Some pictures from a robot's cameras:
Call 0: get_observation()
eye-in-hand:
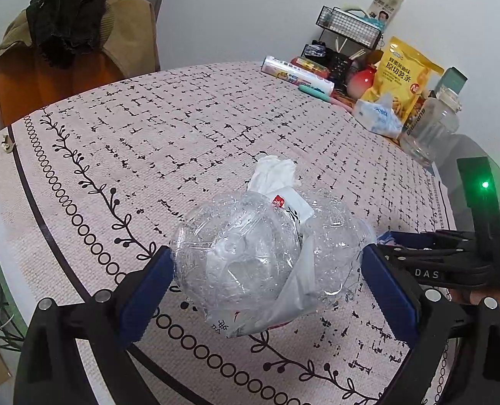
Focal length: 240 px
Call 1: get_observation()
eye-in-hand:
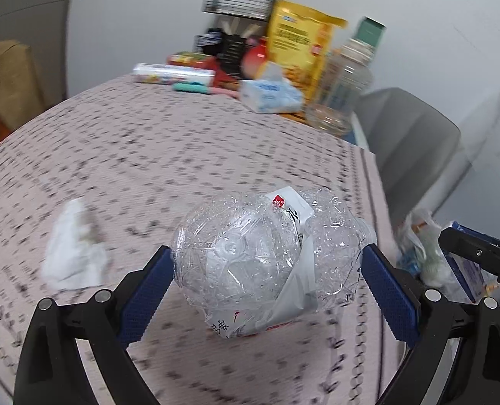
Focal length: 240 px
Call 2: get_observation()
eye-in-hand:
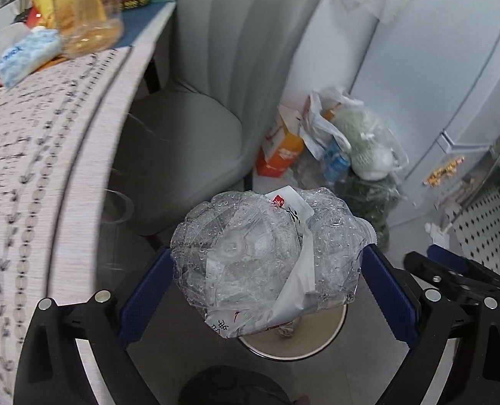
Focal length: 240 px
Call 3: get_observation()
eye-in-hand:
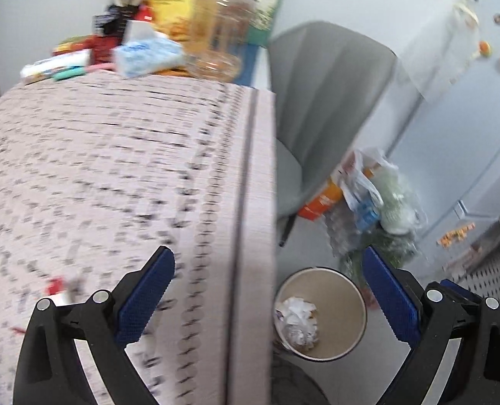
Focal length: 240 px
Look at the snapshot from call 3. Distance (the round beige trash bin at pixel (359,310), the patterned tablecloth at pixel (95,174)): 62.0 centimetres
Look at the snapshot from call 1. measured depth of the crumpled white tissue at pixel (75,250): 15.8 centimetres
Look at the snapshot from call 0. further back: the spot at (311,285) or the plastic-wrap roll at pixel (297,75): the plastic-wrap roll at pixel (297,75)
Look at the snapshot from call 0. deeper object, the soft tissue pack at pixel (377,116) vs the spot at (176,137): the soft tissue pack at pixel (377,116)
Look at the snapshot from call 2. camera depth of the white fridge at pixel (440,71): 44.5 centimetres
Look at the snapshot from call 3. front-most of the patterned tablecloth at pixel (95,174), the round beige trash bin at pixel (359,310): the patterned tablecloth
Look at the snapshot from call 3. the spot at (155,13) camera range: 42.0 centimetres
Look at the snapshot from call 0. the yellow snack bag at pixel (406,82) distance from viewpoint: 56.1 centimetres
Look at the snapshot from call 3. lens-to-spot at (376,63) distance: 46.1 centimetres
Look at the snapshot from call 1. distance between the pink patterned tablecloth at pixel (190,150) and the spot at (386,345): 36.4 centimetres
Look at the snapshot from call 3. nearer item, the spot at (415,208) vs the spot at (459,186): the spot at (459,186)
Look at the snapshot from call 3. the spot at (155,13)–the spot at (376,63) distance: 58.6 centimetres
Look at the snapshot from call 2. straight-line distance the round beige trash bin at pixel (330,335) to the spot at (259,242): 41.3 centimetres
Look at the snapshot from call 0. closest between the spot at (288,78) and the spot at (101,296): the spot at (101,296)
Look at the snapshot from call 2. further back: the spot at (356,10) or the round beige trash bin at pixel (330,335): the spot at (356,10)
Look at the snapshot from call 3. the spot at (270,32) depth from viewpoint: 68.4 centimetres
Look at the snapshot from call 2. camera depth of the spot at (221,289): 9.7 centimetres
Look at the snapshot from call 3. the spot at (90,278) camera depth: 15.9 centimetres
